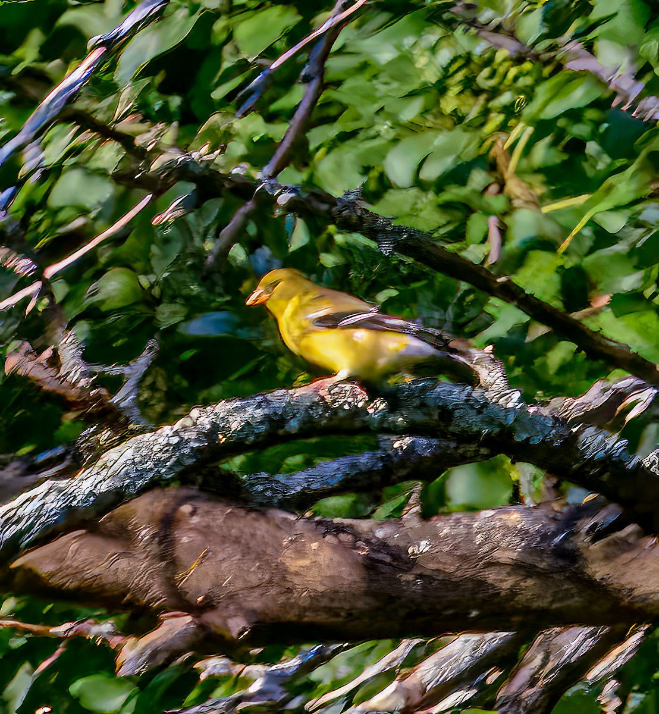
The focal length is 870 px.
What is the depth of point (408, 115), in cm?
46.9
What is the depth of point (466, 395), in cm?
42.2
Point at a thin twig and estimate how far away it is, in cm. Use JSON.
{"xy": [98, 239], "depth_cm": 47.4}
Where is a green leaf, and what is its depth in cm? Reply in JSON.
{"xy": [153, 43], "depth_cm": 46.3}
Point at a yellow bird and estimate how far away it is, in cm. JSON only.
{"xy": [342, 329], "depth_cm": 44.8}
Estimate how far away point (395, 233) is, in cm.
47.4
